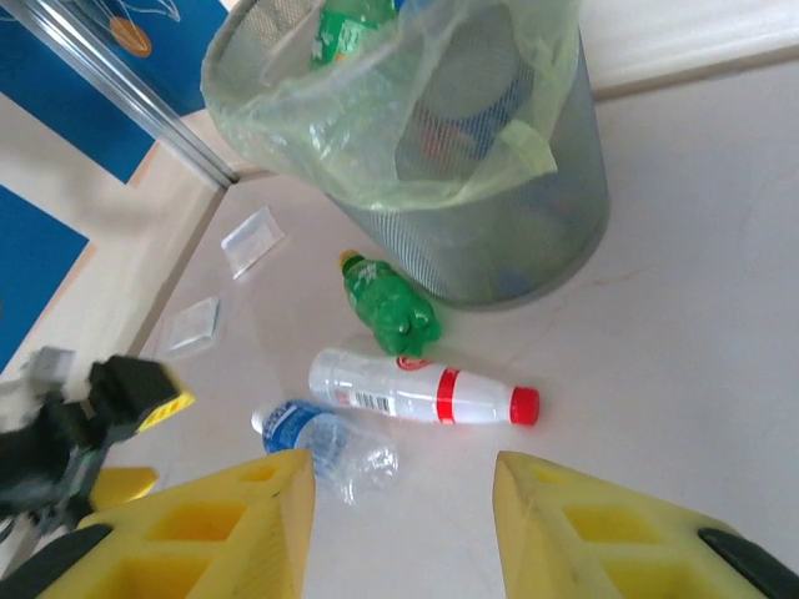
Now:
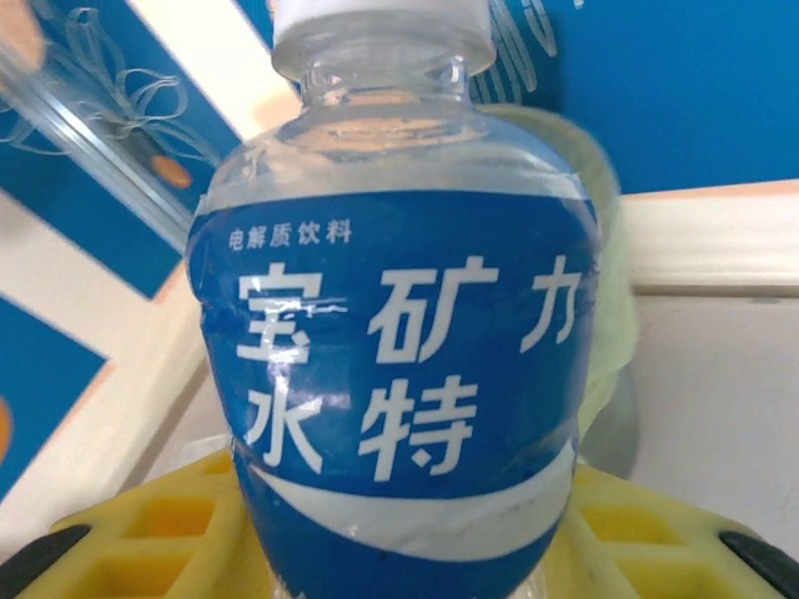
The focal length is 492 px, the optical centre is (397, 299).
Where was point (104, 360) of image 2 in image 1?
[87, 239]
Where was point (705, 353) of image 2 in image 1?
[667, 130]
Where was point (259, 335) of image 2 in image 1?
out of view
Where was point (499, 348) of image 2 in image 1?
out of view
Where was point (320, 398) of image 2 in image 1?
out of view
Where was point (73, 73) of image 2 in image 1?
out of view
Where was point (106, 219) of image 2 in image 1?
[72, 94]
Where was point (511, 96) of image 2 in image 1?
out of view
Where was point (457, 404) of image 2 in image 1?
out of view
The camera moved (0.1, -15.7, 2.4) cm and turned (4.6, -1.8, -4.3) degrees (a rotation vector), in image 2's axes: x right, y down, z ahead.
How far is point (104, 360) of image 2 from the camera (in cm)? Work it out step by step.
In image 1: (87, 239)
Lens distortion: small
With the camera's turn undone = (87, 239) rotated by (-4.6, 1.8, 4.3) degrees = (114, 258)
Parallax in y = 258 − 360 = -102 px
Pixels from centre = 258 − 299 = -41 px
Depth = (focal length × move down − pixels from centre × move ahead) / parallax = (492 × (-15.7) − (-41) × 2.4) / (-102) = (-7724.4 − (-98.4)) / (-102) = -7626 / (-102) = 74.8 cm
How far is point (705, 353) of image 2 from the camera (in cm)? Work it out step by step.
In image 1: (667, 130)
Lens distortion: small
With the camera's turn undone = (667, 130) rotated by (-4.6, 1.8, 4.3) degrees = (692, 191)
Parallax in y = 191 − 353 = -162 px
Pixels from centre = 191 − 299 = -108 px
Depth = (focal length × move down − pixels from centre × move ahead) / parallax = (492 × (-15.7) − (-108) × 2.4) / (-162) = (-7724.4 − (-259.2)) / (-162) = -7465.2 / (-162) = 46.1 cm
